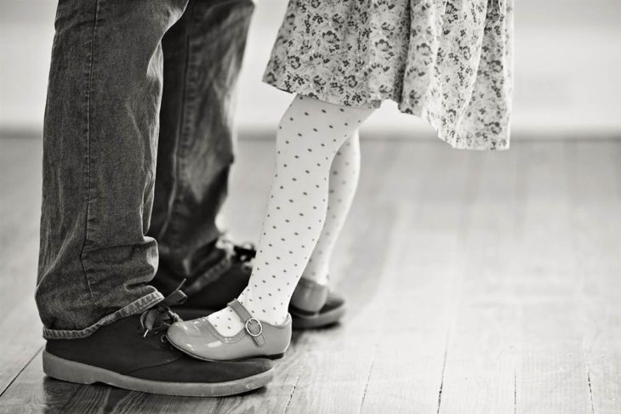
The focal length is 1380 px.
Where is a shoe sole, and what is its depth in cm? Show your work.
Pixel: (147, 385)
Edge pixels: (43, 370), (264, 385)
Apparent size = √((264 − 43)² + (385 − 370)²) = 222 px
Real size ≈ 28.9 cm
Distance from the camera = focal length × real size / apparent size = 1380 × 28.9 / 222 = 179.6 cm
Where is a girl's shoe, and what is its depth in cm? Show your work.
Pixel: (234, 345)
Edge pixels: (168, 338), (290, 337)
Apparent size = √((290 − 168)² + (338 − 337)²) = 122 px
Real size ≈ 16.1 cm
Distance from the camera = focal length × real size / apparent size = 1380 × 16.1 / 122 = 182.1 cm
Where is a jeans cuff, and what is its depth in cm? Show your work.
Pixel: (106, 319)
Edge pixels: (44, 338), (163, 297)
Apparent size = √((163 − 44)² + (338 − 297)²) = 126 px
Real size ≈ 16.5 cm
Distance from the camera = focal length × real size / apparent size = 1380 × 16.5 / 126 = 180.7 cm
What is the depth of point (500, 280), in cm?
223.6
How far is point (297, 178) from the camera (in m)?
1.80
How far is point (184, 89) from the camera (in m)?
2.01
